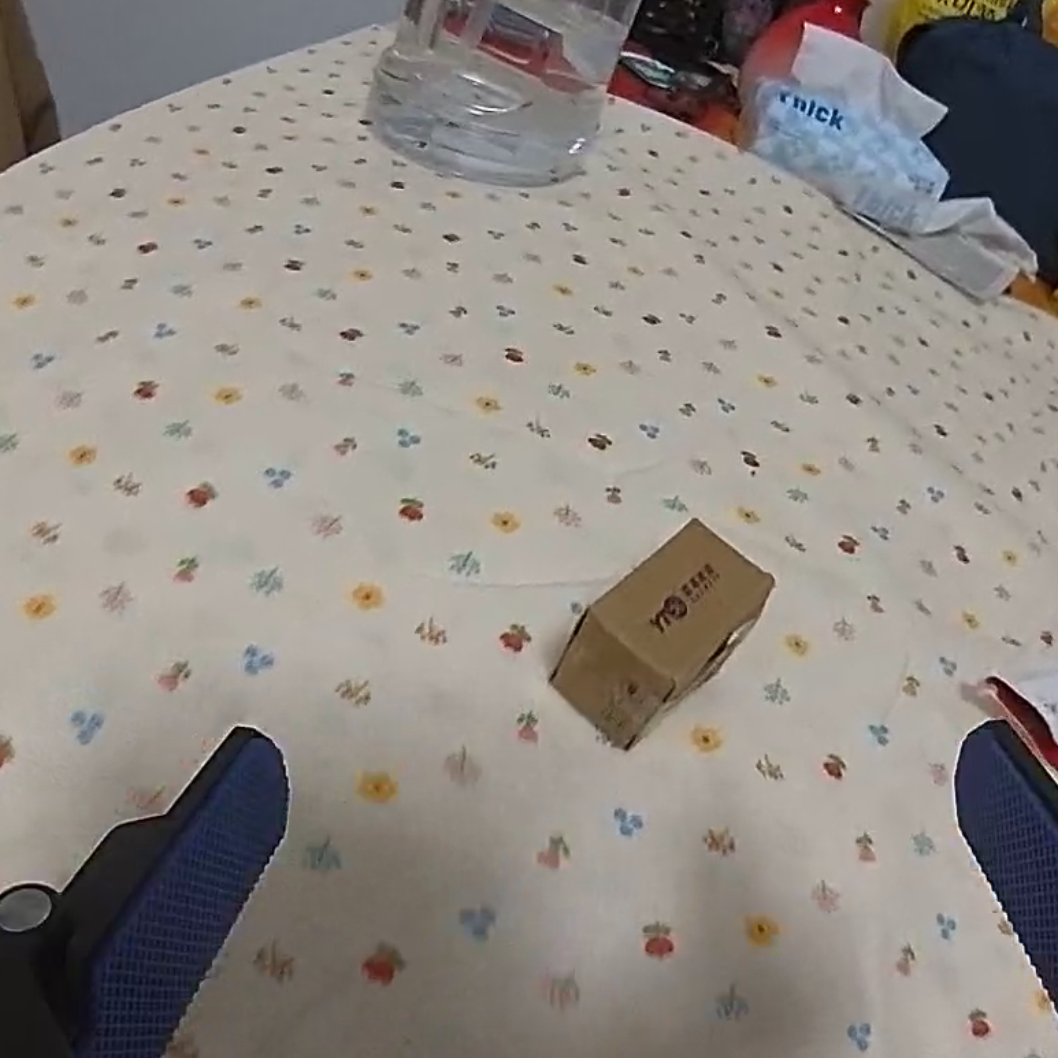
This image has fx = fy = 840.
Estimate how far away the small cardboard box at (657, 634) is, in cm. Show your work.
Real size ≈ 5.3 cm
Edges: (574, 707), (745, 559)
Size in the image = √((745 − 574)² + (707 − 559)²) = 226 px
Depth = focal length × real size ÷ size in the image = 840 × 5.3 ÷ 226 = 19.7 cm
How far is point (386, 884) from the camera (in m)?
0.146
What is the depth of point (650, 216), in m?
0.404
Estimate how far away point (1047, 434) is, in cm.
40.2
